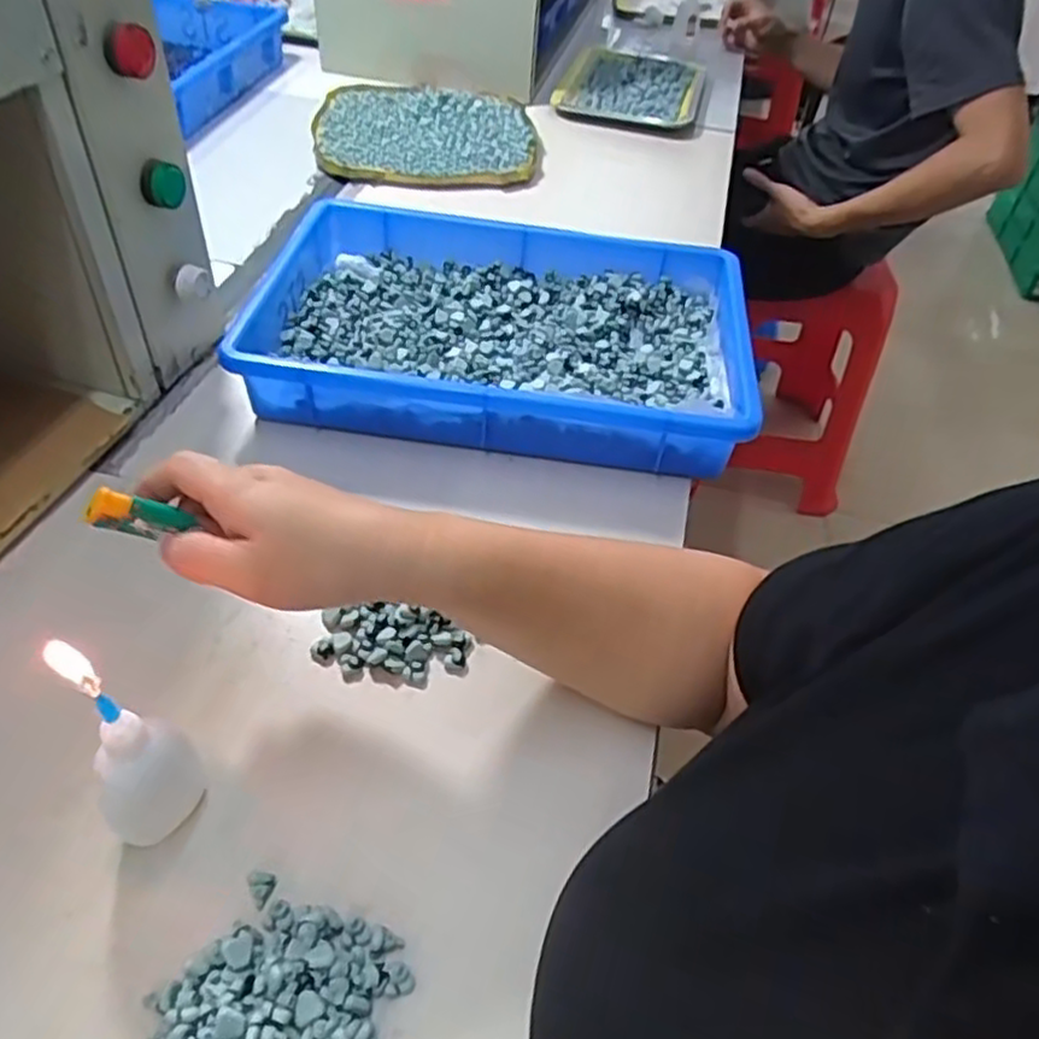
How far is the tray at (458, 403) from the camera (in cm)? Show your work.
Endpoints: (223, 338), (762, 404)
Real span ≈ 42.2 cm
Span in pixels = √((762 - 223)² + (404 - 338)²) = 543 px
Focal length ≈ 780 px
Depth = focal length × real span / span in pixels = 780 × 42.2 / 543 = 60.6 cm
